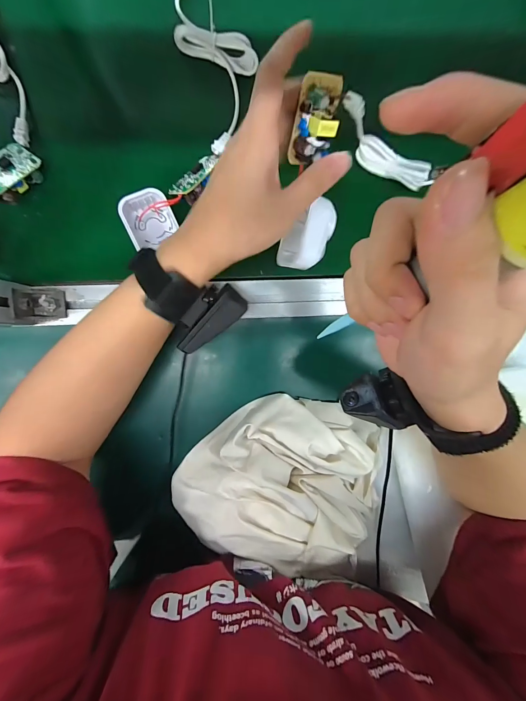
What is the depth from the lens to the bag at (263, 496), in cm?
30.8
